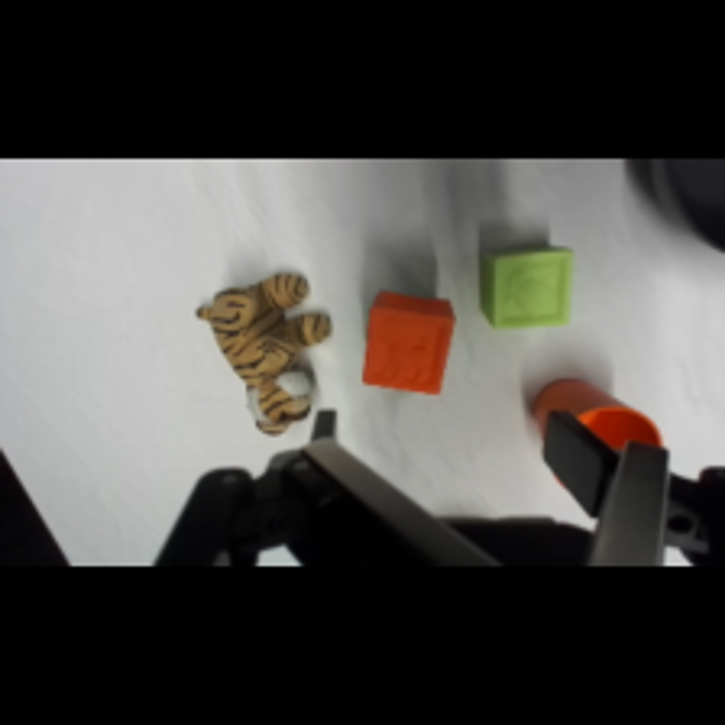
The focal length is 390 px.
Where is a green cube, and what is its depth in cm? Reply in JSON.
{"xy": [529, 289], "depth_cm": 28.8}
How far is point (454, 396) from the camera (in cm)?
37.1
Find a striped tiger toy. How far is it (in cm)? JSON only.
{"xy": [250, 325], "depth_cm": 31.7}
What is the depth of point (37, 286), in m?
0.38
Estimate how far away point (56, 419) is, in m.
0.43
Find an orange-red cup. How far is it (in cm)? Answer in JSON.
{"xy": [584, 399], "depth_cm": 29.9}
